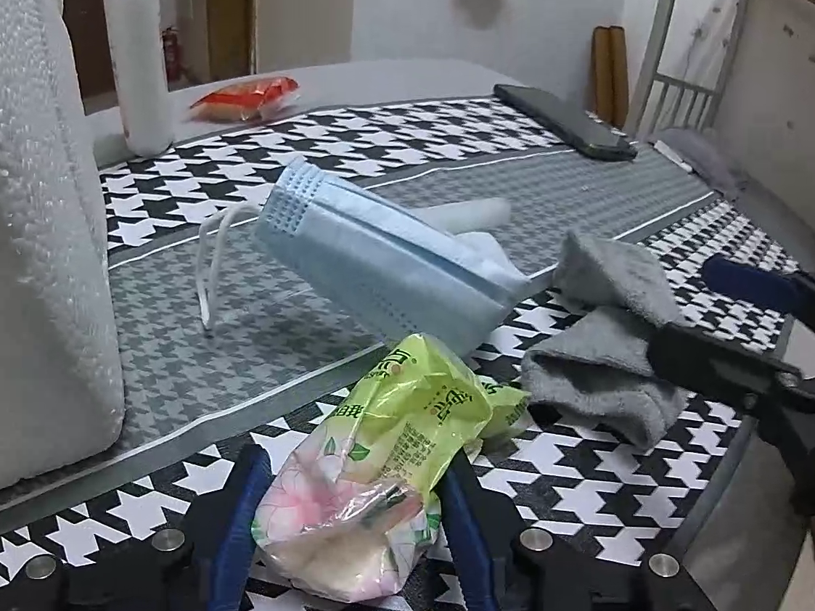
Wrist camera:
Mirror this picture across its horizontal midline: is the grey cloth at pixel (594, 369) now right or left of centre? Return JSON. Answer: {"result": "right"}
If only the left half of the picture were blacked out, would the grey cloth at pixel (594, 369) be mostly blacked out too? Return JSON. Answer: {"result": "no"}
